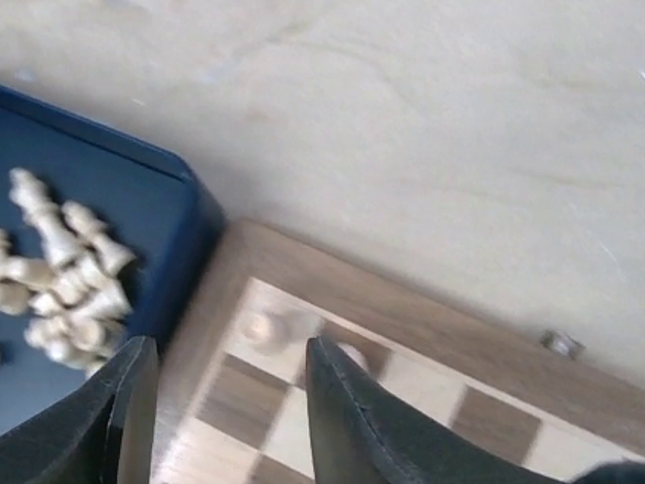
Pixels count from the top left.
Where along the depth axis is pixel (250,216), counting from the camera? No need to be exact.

Around 31 cm

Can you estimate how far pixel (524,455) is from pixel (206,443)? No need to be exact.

Around 12 cm

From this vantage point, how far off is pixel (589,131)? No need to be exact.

Around 31 cm

